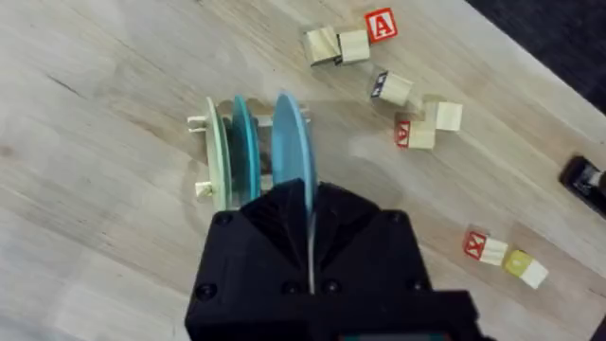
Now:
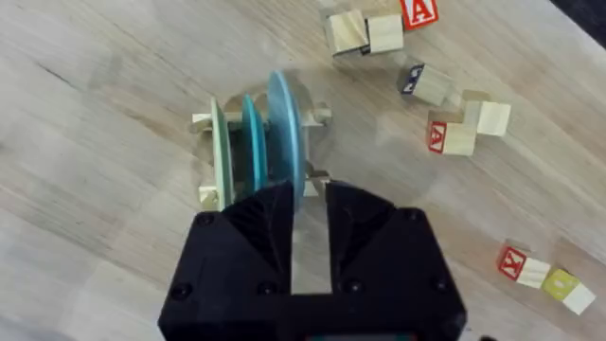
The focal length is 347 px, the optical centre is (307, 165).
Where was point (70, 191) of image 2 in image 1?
[74, 191]
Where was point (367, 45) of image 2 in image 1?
[340, 56]
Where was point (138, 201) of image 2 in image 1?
[138, 199]
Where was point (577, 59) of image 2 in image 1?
[514, 67]
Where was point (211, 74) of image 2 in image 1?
[205, 83]
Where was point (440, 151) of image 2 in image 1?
[406, 145]
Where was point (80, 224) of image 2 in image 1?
[83, 223]
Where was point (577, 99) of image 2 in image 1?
[517, 101]
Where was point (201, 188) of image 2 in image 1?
[197, 184]
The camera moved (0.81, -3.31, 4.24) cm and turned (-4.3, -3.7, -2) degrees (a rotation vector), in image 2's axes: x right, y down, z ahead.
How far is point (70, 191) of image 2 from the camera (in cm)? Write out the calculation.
In image 1: (74, 191)
Lens distortion: small
Without the rotation = (74, 191) rotated by (4.3, 3.7, 2) degrees = (105, 157)
Shift in x = 105 - 70 = 35 px
Pixels from centre = 105 - 307 = -202 px
Depth = (focal length * move right - pixels from centre * move ahead) / shift = (347 * 0.81 - (-202) * 4.24) / 35 = (281.07 - (-856.48)) / 35 = 1137.55 / 35 = 32.5 cm
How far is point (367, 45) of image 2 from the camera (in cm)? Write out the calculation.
In image 1: (340, 56)
Lens distortion: small
Without the rotation = (340, 56) rotated by (4.3, 3.7, 2) degrees = (368, 27)
Shift in y = 27 - 45 = -18 px
Pixels from centre = 27 - 165 = -138 px
Depth = (focal length * move down - pixels from centre * move ahead) / shift = (347 * (-3.31) - (-138) * 4.24) / (-18) = (-1148.57 - (-585.12)) / (-18) = -563.45 / (-18) = 31.3 cm
